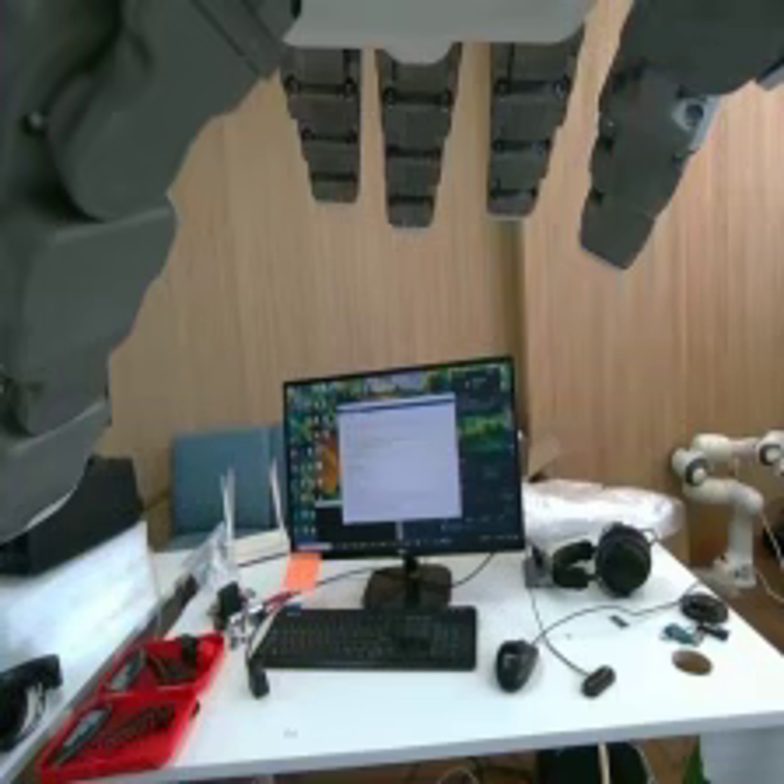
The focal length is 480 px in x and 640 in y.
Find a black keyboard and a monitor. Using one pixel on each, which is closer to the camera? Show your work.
Black keyboard: pixel (446, 642), depth ≈ 92.3 cm
Monitor: pixel (407, 463), depth ≈ 110.3 cm
Comparison: 92.3 < 110.3
Closer to the camera: black keyboard
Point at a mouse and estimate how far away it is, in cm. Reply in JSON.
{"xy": [516, 659], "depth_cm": 82.2}
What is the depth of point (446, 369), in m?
1.094
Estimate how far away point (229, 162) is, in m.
2.854
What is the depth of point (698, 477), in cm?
241.3
